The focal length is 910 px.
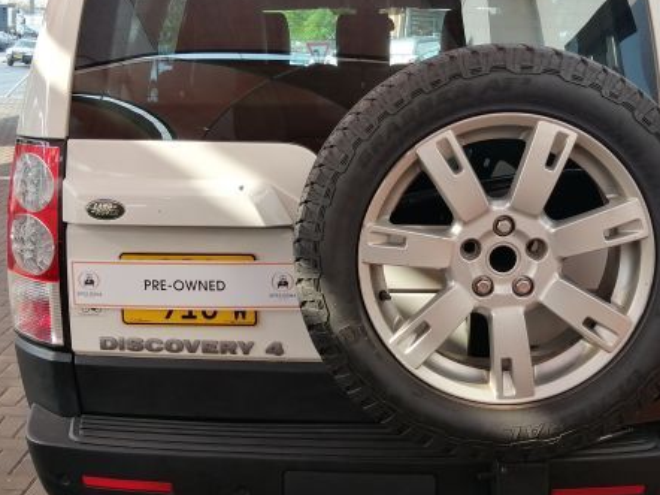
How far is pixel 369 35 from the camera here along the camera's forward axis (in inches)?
97.0

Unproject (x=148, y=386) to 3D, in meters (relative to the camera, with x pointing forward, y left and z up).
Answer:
(2.41, 0.48, -0.37)

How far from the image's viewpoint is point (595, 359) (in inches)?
83.1

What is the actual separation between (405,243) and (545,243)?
12.5 inches

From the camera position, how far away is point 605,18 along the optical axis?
7.95 ft

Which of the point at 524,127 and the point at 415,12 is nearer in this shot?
the point at 524,127

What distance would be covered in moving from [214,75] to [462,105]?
2.54ft

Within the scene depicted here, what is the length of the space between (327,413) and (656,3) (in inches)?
53.3

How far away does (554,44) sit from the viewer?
8.24 ft

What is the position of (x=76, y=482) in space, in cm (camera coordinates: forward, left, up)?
(242, 67, -62)

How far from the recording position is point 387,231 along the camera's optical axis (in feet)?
6.71

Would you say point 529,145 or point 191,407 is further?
point 191,407

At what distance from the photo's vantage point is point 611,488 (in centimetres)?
234

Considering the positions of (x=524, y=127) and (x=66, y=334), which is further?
(x=66, y=334)

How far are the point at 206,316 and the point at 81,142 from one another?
554 mm

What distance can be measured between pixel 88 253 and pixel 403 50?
3.29 ft

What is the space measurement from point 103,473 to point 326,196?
3.25ft

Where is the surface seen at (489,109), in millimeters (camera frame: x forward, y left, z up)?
(2008, -351, 304)

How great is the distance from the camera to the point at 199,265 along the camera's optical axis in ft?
7.58

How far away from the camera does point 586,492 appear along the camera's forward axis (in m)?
2.33

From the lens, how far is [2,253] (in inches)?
285
